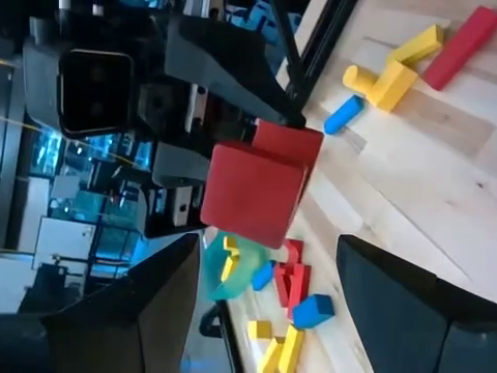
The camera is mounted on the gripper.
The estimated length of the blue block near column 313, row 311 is 7 centimetres.
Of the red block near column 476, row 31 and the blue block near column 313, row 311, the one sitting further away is the blue block.
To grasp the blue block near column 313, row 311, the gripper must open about 4 centimetres.
